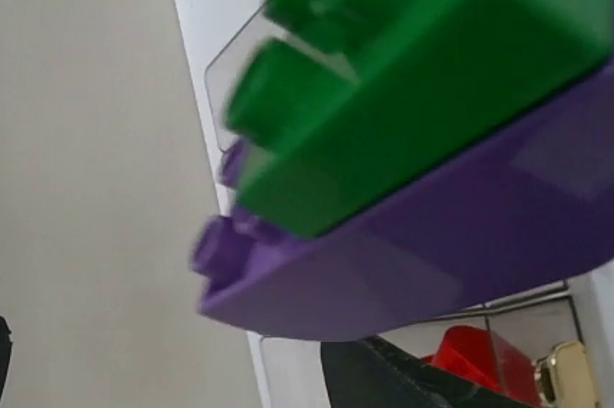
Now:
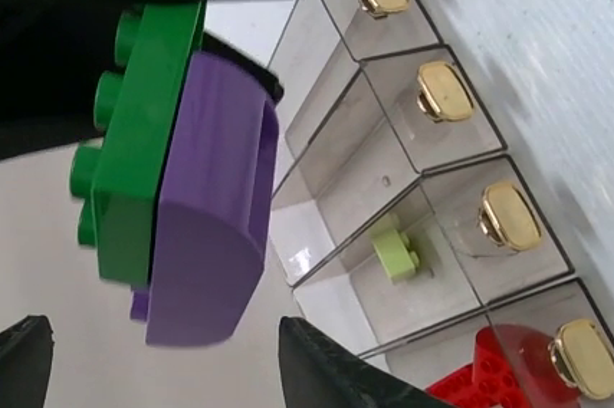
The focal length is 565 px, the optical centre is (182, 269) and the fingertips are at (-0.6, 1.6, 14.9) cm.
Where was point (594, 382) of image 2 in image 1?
[574, 406]
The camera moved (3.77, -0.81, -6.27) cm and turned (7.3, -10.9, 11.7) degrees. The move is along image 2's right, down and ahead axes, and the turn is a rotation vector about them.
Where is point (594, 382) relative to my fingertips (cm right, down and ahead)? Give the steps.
In image 1: (574, 406)
Lens distortion: small
Corrected for the turn = (574, 406) rotated by (-7.3, 10.9, -11.7) degrees = (813, 403)
Disparity in x = 813 - 594 = 219 px
Pixels from centre = 813 - 182 = 631 px
Depth = (focal length * move right - pixels from centre * move ahead) / disparity = (565 * 3.77 - 631 * (-6.27)) / 219 = (2130.05 - (-3956.37)) / 219 = 6086.42 / 219 = 27.8 cm
Right of the camera: about 20.6 cm
Down from the camera: about 5.7 cm
From the fingertips = (right, down, depth) - fingertips = (20.6, 5.7, 27.8) - (-0.6, 1.6, 14.9) = (21.2, 4.1, 12.9) cm
Between the fingers? no
